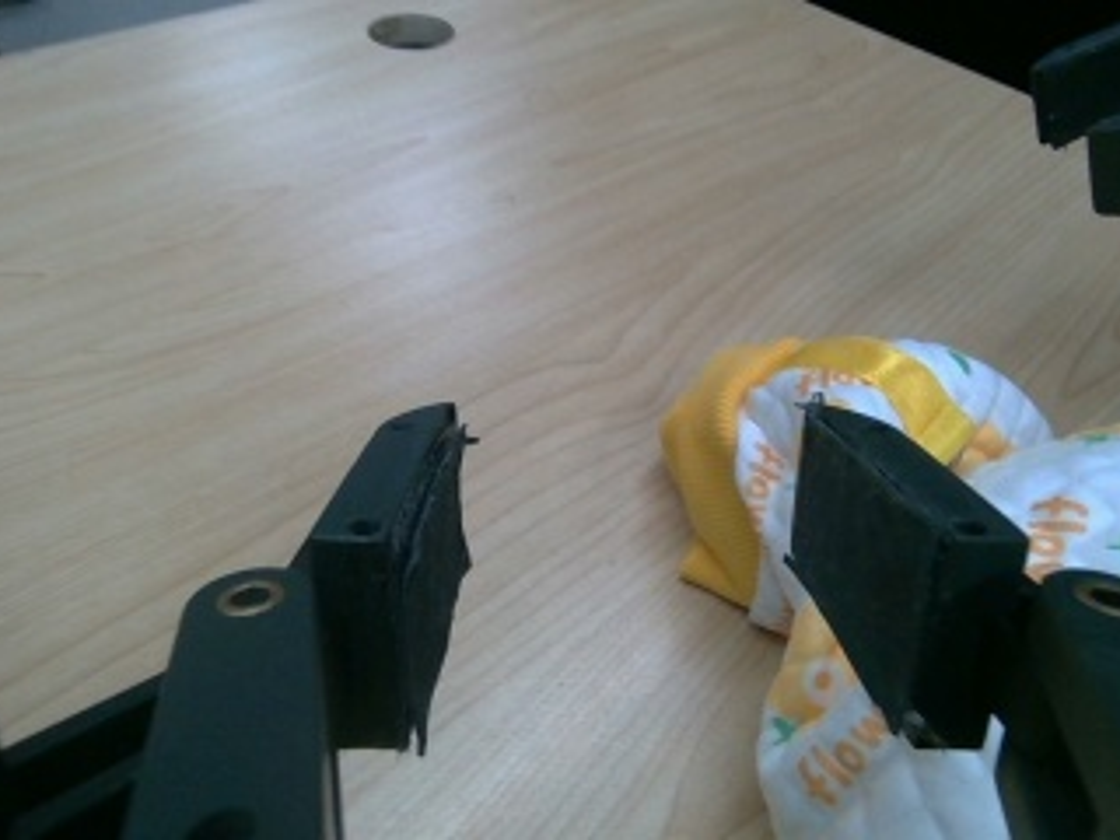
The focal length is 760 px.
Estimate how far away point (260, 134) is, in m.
0.353
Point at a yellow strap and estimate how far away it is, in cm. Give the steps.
Location: (862, 358)
Opposite edges: (825, 340), (967, 436)
Apparent size = sqrt((967 - 825)**2 + (436 - 340)**2) = 171 px
Physical size ~ 4.0 cm
Depth = focal length * physical size / apparent size = 760 * 4.0 / 171 = 17.8 cm
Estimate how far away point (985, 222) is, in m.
0.345
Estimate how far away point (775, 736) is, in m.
0.150
